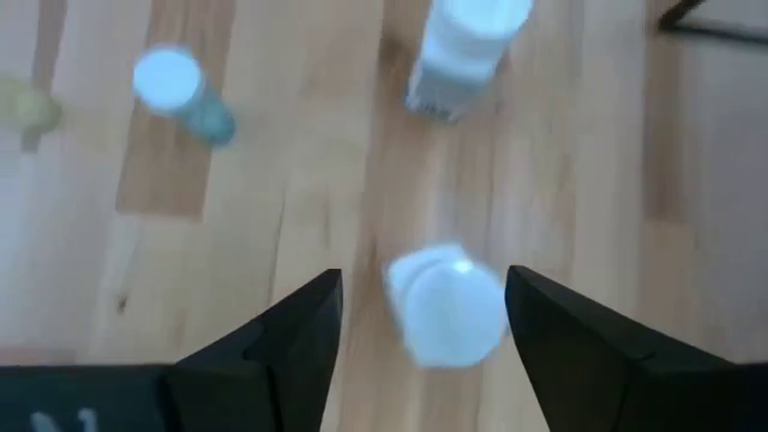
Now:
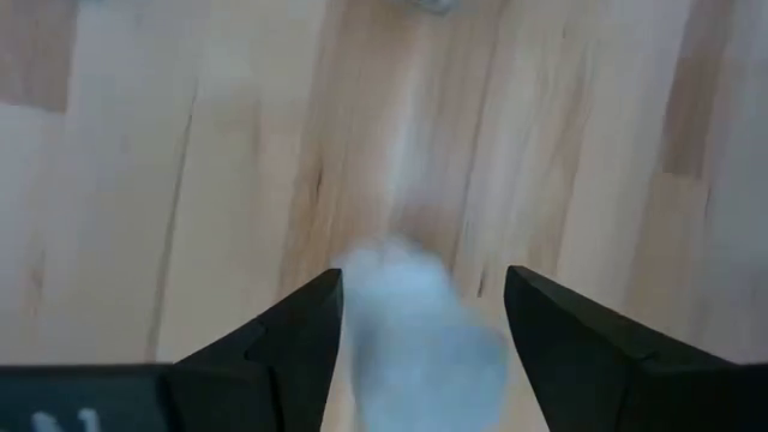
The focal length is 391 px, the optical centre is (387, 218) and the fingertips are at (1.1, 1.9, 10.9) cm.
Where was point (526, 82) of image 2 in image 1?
[522, 162]
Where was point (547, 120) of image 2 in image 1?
[544, 187]
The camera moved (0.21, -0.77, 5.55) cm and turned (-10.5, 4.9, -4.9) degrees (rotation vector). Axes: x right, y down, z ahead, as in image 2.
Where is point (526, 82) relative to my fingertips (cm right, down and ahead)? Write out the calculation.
In image 1: (522, 162)
Lens distortion: small
With the camera's turn undone = (522, 162) rotated by (10.5, -4.9, 4.9) degrees = (498, 99)
Parallax in x = 498 - 526 = -28 px
Pixels from centre = 498 - 387 = 111 px
Depth = (focal length * move right - pixels from centre * move ahead) / parallax = (391 * 0.21 - 111 * 5.55) / (-28) = (82.11 - 616.05) / (-28) = -533.94 / (-28) = 19.1 cm
Right of the camera = (x - centre x) * depth / focal length = (526 - 387) * 19.1 / 391 = 6.8 cm
Down from the camera = (y - centre y) * depth / focal length = (82 - 218) * 19.1 / 391 = -6.6 cm
From the fingertips = (right, down, depth) - fingertips = (6.8, -6.6, 19.1) - (1.1, 1.9, 10.9) = (5.7, -8.5, 8.2) cm
Between the fingers? no
